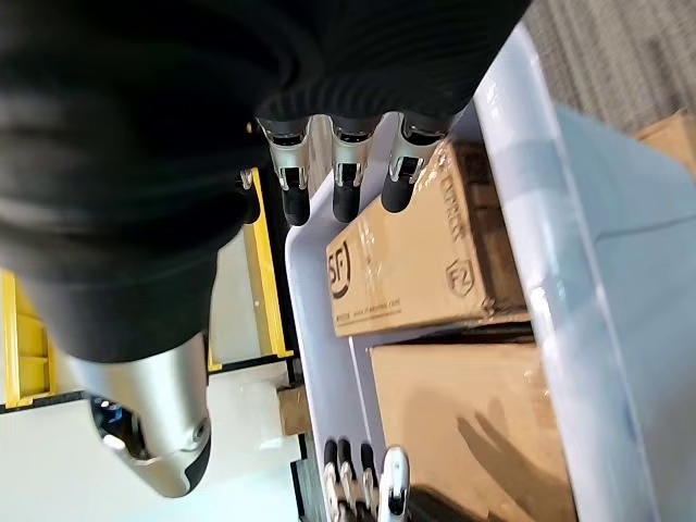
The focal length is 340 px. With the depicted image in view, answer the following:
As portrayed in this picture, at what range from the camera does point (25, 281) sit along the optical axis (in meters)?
0.061

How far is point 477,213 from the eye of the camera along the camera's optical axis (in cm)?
24.7

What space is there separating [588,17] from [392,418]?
617mm

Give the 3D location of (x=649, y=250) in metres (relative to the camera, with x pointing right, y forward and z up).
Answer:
(0.216, 0.234, 0.018)

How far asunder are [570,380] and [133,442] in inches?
6.72

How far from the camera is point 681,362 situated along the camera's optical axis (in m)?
0.225

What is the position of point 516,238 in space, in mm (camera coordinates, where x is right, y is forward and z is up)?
(89, 168, 19)

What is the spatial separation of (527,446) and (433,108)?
0.268 m

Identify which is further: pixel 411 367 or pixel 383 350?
pixel 383 350

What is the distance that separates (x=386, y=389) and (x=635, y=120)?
19.13 inches

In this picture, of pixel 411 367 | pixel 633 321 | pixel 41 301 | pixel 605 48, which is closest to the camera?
pixel 41 301

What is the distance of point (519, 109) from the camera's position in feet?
0.535

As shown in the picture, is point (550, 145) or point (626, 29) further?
point (626, 29)

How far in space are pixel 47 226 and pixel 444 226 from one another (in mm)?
246

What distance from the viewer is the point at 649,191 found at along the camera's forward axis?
10.10 inches

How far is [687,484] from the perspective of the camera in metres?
0.206

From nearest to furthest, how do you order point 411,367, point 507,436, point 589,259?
point 589,259
point 507,436
point 411,367

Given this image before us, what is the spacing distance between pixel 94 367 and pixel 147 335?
0.048ft

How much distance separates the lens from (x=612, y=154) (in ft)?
0.796

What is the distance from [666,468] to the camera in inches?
7.30

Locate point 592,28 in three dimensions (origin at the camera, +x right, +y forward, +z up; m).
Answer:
(0.369, 0.485, 0.353)

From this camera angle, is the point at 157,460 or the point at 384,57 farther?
the point at 157,460

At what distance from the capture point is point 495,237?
0.248 m
